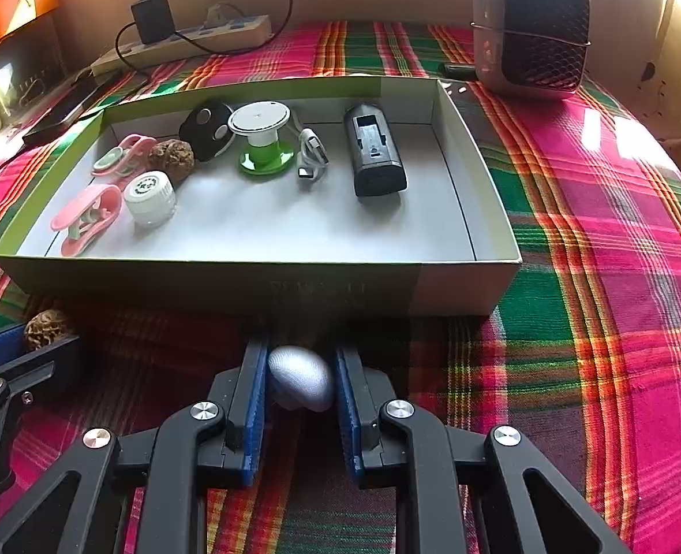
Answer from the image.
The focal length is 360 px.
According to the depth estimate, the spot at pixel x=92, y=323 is 13.5 centimetres from the camera.
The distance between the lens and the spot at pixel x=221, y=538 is 8.9 centimetres.
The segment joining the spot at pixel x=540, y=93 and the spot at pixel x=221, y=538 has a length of 36.1 centimetres.
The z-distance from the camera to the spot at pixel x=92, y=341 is 13.0 centimetres.
